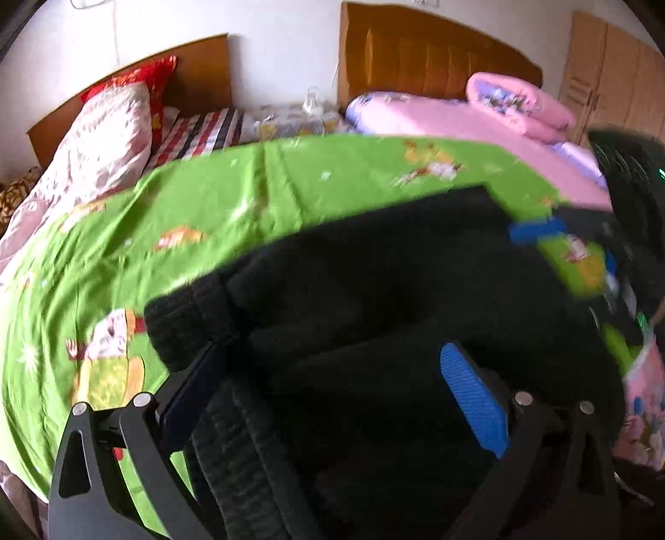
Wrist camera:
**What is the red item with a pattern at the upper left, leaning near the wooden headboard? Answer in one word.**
Pillow

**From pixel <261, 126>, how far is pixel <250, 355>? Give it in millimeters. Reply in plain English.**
1172 mm

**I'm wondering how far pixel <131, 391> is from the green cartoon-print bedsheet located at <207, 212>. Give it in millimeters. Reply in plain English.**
Around 214 mm.

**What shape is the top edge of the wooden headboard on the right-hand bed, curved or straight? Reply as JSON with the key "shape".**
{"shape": "curved"}

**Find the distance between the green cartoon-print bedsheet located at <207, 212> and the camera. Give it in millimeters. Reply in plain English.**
It's 284 mm away.

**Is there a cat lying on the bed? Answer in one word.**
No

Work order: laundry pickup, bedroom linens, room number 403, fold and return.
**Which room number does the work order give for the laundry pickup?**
The work order gives room number 403.

